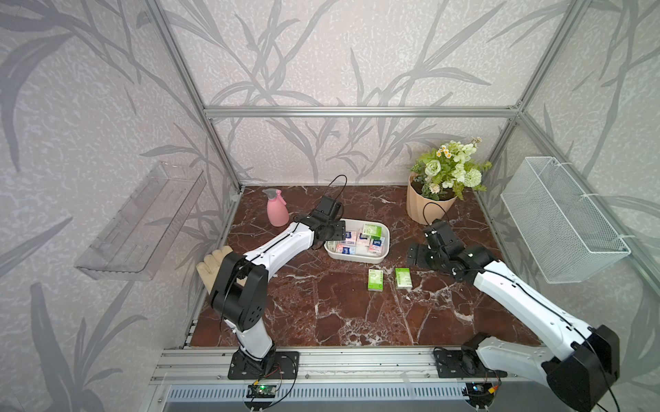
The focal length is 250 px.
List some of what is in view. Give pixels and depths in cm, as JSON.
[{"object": "artificial green white flowers", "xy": [440, 169], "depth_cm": 89.7}, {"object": "pink spray bottle", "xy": [278, 215], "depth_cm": 104.7}]
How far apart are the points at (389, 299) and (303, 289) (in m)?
0.31
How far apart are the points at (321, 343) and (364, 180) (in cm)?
74.7
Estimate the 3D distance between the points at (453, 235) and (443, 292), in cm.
38.3
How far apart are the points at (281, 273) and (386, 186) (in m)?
0.63
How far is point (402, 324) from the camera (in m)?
0.83
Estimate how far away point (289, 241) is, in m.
0.57
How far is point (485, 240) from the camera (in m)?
1.03
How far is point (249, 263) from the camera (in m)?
0.49
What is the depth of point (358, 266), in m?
0.96
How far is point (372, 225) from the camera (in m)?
1.01
